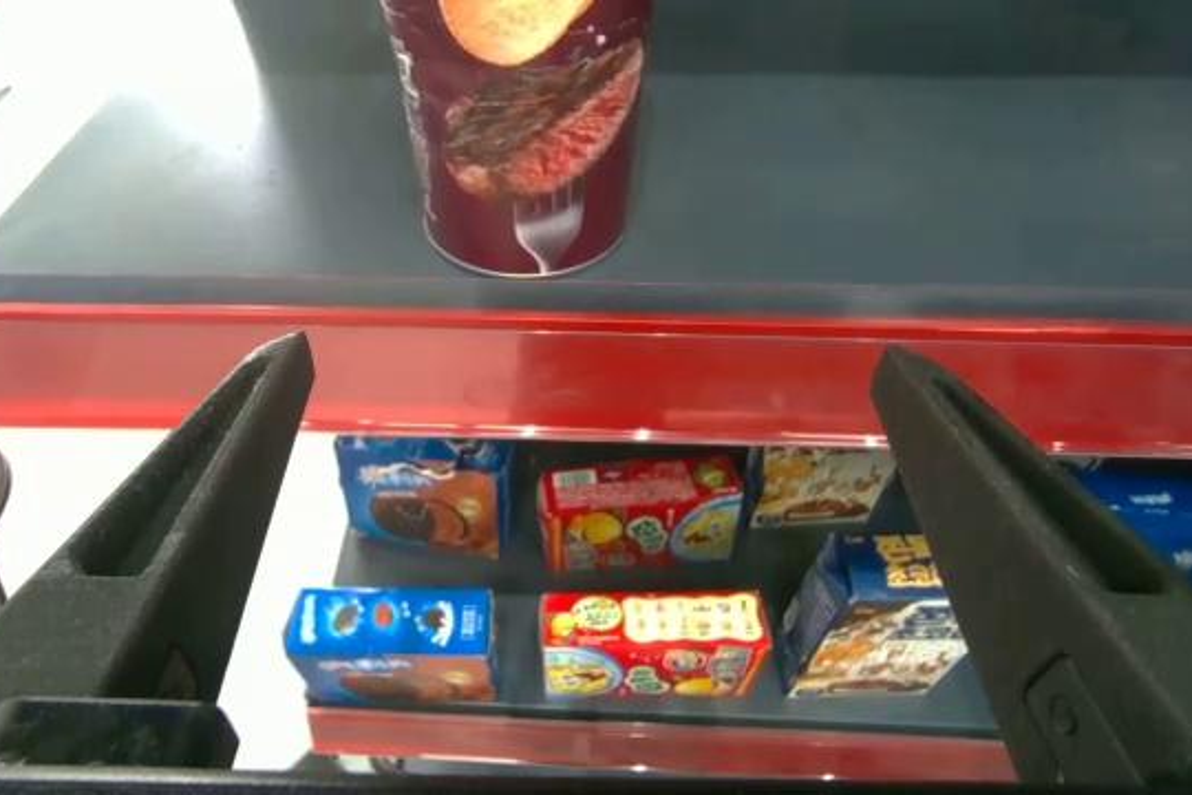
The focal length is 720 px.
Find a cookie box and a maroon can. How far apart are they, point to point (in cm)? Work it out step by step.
Cookie box: pixel (634, 643), depth: about 42.3 cm
Maroon can: pixel (517, 67), depth: about 15.3 cm
Offset across the image: about 22.0 cm
Depth offset = 42.3 - 15.3 = 27.0 cm
Total distance = sqrt(offset across the image^2 + depth offset^2) = sqrt(22.0^2 + 27.0^2) = 34.8 cm
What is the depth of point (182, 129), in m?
0.25
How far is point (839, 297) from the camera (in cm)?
18.6
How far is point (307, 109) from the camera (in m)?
0.26
